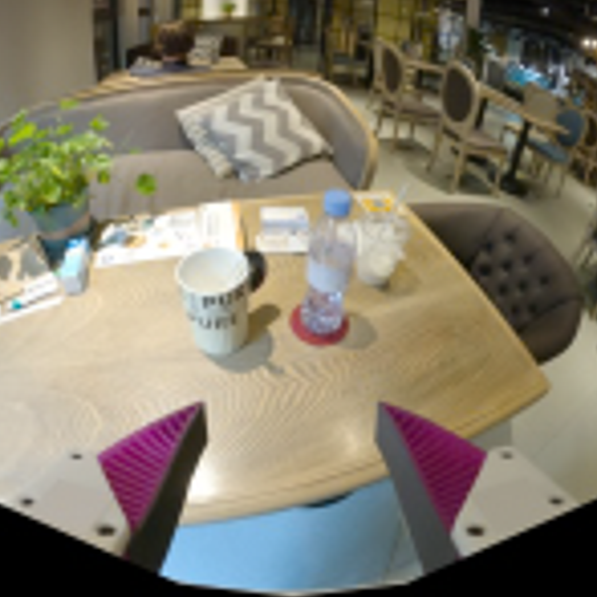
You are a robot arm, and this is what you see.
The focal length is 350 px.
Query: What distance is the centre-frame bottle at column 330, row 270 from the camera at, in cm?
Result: 42.0 centimeters
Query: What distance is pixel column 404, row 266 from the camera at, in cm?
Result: 65.9 centimeters
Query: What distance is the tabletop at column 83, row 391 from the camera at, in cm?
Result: 41.7 centimeters
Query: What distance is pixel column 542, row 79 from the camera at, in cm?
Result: 433.5 centimeters
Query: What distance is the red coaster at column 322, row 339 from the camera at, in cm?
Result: 52.3 centimeters
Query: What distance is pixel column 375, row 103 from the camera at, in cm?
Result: 436.7 centimeters
